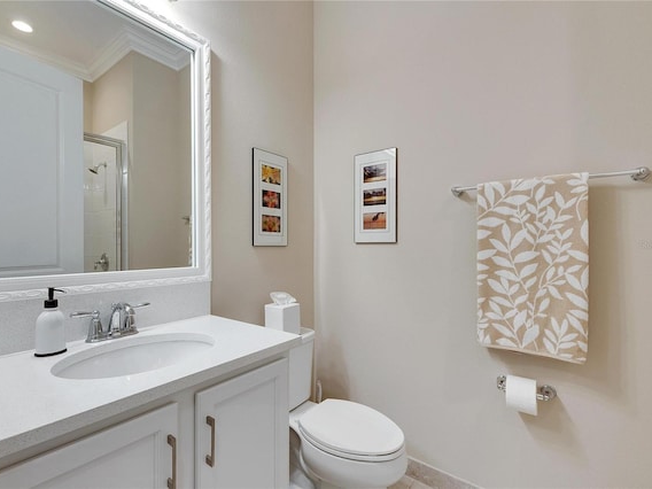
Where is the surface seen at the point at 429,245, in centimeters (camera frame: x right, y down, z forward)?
(51, 0, 167)

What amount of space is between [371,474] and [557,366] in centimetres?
86

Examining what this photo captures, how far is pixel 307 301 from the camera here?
2.04 m

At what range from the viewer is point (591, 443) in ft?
4.31

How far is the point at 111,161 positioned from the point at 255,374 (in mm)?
926

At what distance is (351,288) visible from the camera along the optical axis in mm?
1945

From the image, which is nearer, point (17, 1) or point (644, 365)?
point (17, 1)

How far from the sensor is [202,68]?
141 cm

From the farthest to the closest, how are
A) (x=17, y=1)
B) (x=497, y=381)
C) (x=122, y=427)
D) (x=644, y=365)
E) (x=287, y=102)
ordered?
(x=287, y=102) → (x=497, y=381) → (x=644, y=365) → (x=17, y=1) → (x=122, y=427)

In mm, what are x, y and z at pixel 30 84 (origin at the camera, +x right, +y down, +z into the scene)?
(-917, -496, 989)

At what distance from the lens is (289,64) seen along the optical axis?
74.7 inches

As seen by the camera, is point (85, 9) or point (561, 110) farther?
point (561, 110)

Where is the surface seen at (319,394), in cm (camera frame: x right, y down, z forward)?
(-4, 91, 201)

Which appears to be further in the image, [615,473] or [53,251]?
[615,473]

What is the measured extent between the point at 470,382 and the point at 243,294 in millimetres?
1144

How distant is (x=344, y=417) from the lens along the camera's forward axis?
1434 mm

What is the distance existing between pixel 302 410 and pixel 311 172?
1.33m

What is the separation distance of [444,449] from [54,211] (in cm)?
191

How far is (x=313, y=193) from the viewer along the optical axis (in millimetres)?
2082

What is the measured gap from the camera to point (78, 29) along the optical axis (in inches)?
43.3

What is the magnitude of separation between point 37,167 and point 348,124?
1.48 m

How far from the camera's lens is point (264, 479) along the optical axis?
1.03 m

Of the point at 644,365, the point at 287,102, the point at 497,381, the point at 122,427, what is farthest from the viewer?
the point at 287,102
